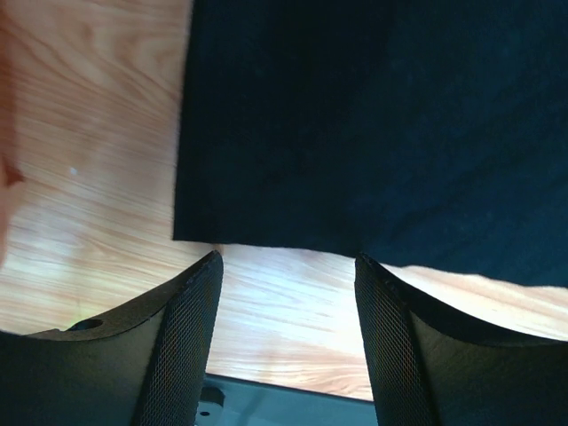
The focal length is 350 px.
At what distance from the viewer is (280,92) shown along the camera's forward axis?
11.1 cm

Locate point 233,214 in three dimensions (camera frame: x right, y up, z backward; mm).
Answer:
(-22, 0, -138)

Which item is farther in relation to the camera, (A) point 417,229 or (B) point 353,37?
(A) point 417,229

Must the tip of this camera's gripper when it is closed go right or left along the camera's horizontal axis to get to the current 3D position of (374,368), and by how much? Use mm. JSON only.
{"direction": "right", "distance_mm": 29}

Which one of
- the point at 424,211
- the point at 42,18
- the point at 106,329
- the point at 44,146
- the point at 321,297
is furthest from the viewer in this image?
the point at 321,297

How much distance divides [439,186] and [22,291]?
19.3 centimetres

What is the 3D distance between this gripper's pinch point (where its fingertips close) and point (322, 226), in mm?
22

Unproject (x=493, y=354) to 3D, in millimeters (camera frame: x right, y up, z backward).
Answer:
(29, -19, -48)

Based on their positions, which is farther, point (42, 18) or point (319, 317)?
point (319, 317)

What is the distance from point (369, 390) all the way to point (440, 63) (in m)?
0.20

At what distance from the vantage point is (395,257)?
0.16 metres

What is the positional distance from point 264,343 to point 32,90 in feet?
0.51

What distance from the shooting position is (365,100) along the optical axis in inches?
4.44

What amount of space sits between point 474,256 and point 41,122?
0.18 metres

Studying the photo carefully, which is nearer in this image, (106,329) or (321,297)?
(106,329)

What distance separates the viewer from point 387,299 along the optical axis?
0.10 meters

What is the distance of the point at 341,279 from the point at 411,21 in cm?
10.8

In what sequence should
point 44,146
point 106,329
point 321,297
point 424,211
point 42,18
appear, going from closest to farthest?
point 106,329 < point 42,18 < point 44,146 < point 424,211 < point 321,297

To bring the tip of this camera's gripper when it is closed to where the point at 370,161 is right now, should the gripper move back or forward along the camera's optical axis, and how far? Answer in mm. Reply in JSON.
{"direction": "back", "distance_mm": 23}

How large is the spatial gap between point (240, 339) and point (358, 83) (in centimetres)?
14.5

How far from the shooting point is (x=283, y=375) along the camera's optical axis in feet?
0.70

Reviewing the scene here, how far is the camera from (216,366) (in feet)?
0.68

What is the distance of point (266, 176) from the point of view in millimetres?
128

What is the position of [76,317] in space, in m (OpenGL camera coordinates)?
(-0.109, -0.052, -0.175)

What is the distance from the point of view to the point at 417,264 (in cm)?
16.0

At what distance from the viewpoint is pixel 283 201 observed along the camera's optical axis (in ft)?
0.44

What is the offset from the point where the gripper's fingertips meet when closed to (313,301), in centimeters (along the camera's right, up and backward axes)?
(1.3, -2.2, -2.4)
